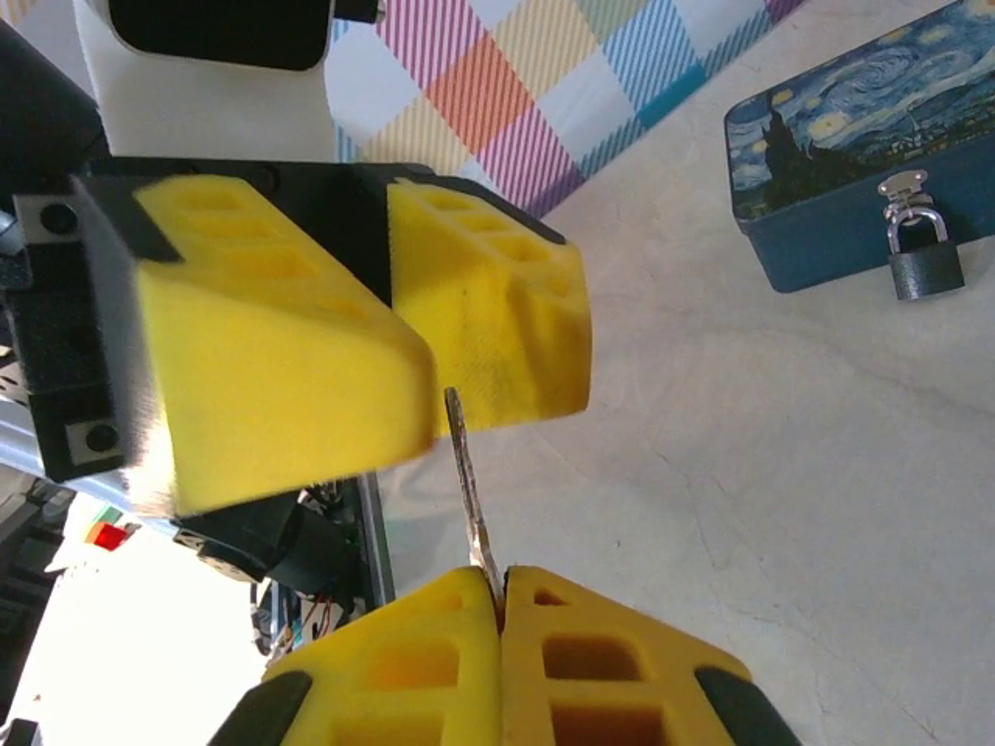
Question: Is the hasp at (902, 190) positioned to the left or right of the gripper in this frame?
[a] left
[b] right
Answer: b

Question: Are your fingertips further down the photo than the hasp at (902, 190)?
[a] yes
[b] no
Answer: a

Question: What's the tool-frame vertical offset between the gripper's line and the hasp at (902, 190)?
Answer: 1.7 centimeters up

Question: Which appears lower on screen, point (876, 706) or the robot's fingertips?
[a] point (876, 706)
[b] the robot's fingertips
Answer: a

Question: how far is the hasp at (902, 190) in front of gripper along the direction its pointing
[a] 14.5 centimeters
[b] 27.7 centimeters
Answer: b

